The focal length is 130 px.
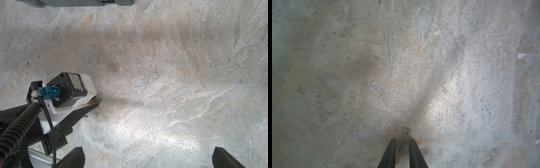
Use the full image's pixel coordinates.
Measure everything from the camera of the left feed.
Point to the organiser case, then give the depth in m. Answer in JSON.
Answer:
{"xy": [71, 0], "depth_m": 0.285}

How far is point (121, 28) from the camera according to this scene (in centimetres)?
27.4

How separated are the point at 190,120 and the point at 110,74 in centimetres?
17.9

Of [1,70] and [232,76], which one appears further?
[1,70]

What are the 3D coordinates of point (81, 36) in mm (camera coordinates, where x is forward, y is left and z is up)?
(319, 119, 102)

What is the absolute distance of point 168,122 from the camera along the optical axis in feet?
0.78

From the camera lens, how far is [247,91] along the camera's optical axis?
0.18 meters

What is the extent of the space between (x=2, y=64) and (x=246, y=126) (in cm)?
64.1

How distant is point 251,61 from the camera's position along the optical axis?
18.1cm

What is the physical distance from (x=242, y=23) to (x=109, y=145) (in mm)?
319

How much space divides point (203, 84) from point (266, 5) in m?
0.14

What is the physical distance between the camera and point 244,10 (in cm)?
18.3

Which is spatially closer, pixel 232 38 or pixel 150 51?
pixel 232 38

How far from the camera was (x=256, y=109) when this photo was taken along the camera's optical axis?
180 millimetres

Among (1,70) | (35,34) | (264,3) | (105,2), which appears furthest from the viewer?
(1,70)

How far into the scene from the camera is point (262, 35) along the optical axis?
17.4 cm

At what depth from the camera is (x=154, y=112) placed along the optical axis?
0.815ft

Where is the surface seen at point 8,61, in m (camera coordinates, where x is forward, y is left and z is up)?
(0.441, 0.376, 0.066)
